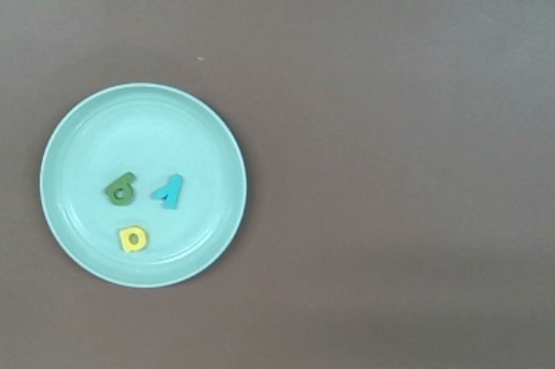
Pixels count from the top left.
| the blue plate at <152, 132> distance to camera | 56 cm |
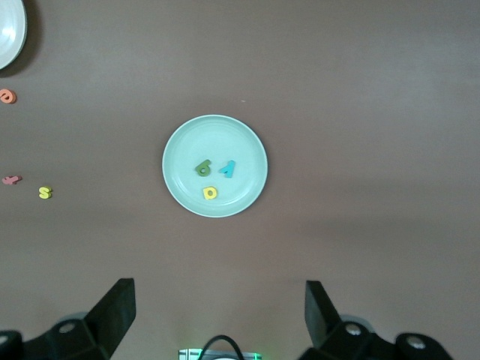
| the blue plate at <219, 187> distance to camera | 58 cm |
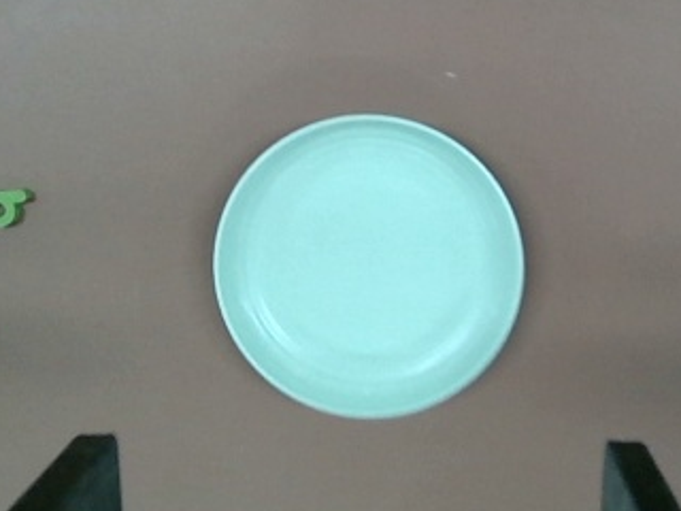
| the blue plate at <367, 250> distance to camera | 55 cm |
